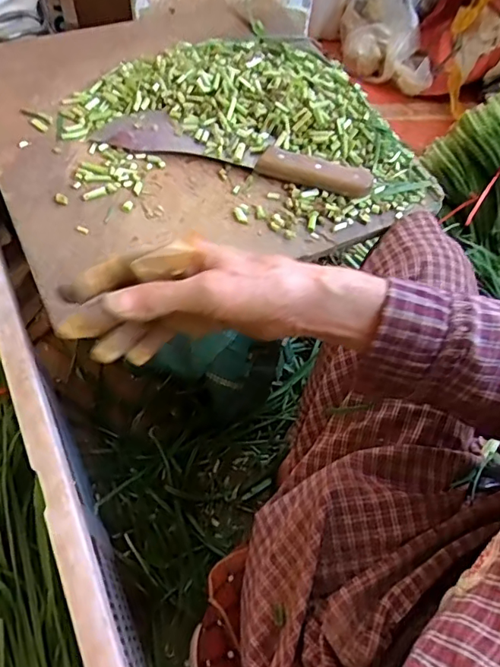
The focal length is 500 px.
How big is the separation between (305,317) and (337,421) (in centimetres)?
17.9

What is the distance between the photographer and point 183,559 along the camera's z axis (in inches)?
27.10

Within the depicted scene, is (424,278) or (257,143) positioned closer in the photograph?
(424,278)

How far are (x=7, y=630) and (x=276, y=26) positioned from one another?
0.747 metres

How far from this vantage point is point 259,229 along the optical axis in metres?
0.509

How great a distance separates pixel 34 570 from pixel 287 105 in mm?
537

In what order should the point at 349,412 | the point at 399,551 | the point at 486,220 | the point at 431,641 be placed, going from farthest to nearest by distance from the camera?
the point at 486,220
the point at 349,412
the point at 399,551
the point at 431,641

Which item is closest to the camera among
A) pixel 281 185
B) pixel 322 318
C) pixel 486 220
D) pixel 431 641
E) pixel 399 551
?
pixel 431 641

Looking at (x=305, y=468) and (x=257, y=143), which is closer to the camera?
(x=305, y=468)

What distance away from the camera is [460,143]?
0.957 meters

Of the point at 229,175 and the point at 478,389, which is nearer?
the point at 478,389

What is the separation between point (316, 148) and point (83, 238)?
271mm

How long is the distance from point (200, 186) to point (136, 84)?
15.2cm

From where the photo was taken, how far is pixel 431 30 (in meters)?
1.542

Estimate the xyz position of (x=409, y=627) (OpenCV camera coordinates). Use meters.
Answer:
(0.111, 0.205, 0.349)

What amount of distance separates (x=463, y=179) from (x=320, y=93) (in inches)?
19.71

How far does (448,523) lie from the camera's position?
14.93 inches

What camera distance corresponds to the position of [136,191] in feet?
1.678

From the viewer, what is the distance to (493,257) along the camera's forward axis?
84.4cm

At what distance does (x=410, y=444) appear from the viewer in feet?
1.356

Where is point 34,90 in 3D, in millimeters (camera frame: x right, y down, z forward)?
(-244, -275, 572)

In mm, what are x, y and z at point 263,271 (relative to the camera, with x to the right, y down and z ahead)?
(8, -36, 293)

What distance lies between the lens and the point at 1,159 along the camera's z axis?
0.513 metres
